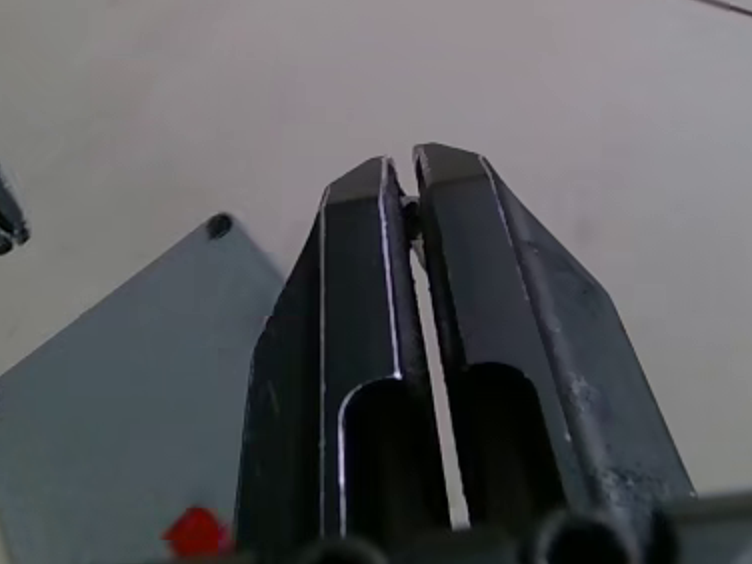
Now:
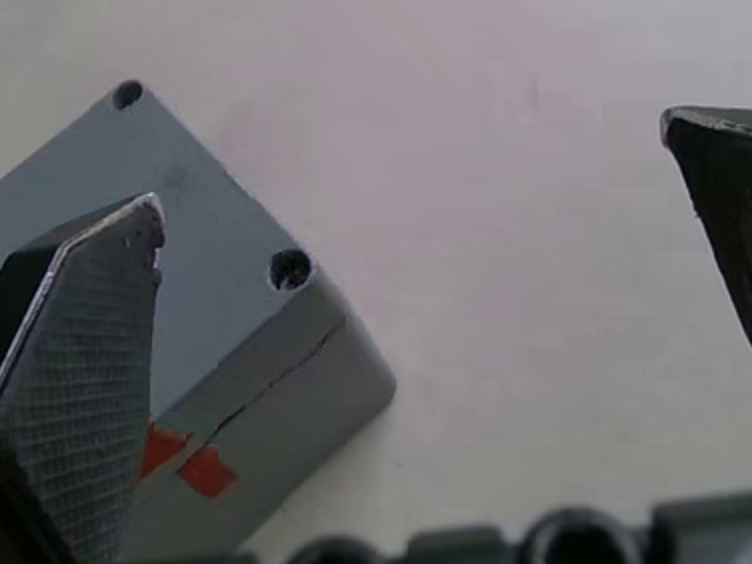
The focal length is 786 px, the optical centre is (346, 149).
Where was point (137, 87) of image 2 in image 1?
[226, 219]
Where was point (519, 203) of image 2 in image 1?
hidden
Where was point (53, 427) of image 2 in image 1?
on the gripper
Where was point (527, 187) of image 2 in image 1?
hidden
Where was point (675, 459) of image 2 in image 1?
out of view
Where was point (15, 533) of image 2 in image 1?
on the gripper
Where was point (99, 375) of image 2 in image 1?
on the gripper
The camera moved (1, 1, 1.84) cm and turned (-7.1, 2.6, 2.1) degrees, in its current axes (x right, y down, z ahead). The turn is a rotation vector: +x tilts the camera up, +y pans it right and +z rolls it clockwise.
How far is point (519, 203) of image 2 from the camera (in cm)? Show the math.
Same point in image 1: hidden, so can't triangulate
Estimated depth: about 20.7 cm
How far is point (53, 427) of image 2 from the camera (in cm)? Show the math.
Same point in image 1: it moves with the camera, so can't triangulate
Estimated depth: about 6.8 cm
